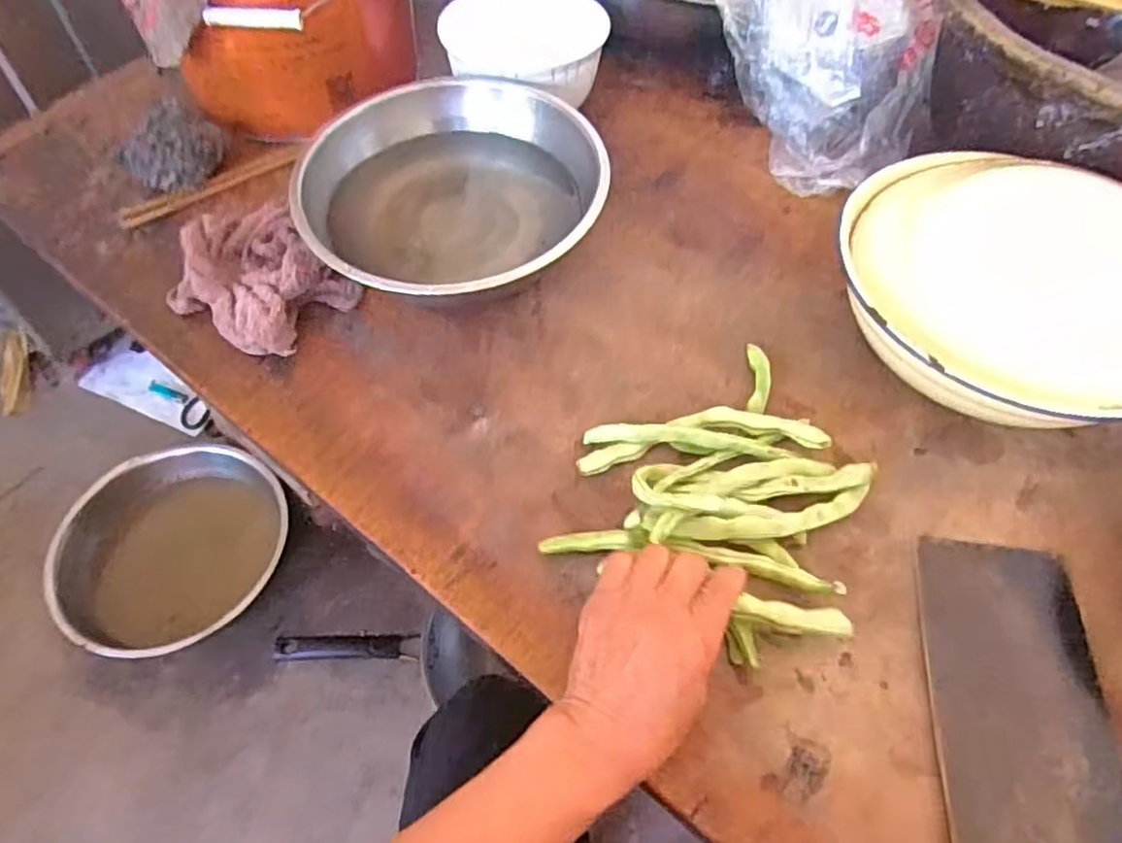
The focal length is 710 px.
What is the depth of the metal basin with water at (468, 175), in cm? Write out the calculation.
Opposite edges: (289, 187), (610, 187)
True size ≈ 26.1 cm
Size in pixels = 610 − 289 = 321 px
Depth = focal length × true size ÷ size in pixels = 710 × 26.1 ÷ 321 = 57.7 cm
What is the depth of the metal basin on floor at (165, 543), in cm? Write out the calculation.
Opposite edges: (47, 550), (284, 550)
True size ≈ 34.9 cm
Size in pixels = 284 − 47 = 237 px
Depth = focal length × true size ÷ size in pixels = 710 × 34.9 ÷ 237 = 104.6 cm
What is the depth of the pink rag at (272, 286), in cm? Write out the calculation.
Opposite edges: (182, 228), (295, 352)
True size ≈ 13.4 cm
Size in pixels = √((295 − 182)² + (352 − 228)²) = 168 px
Depth = focal length × true size ÷ size in pixels = 710 × 13.4 ÷ 168 = 56.6 cm
